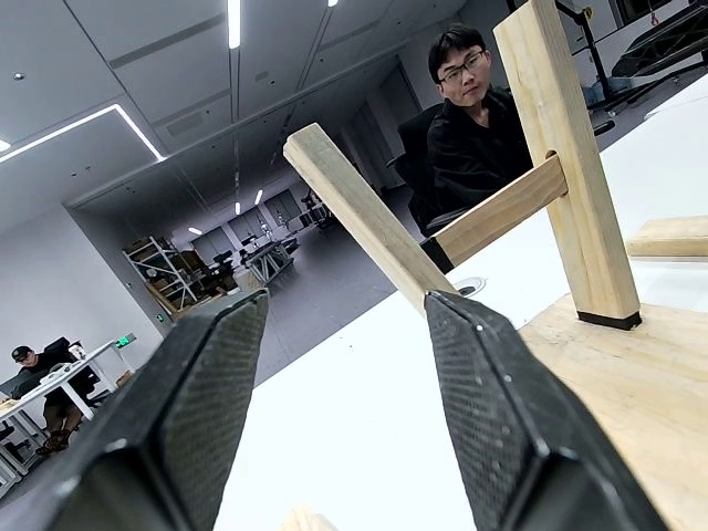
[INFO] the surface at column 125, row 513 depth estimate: 49 millimetres
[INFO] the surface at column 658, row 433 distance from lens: 156 millimetres
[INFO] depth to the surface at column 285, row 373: 504 millimetres
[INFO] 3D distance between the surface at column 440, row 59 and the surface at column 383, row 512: 1375 millimetres
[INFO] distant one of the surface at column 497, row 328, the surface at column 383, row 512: the surface at column 383, row 512
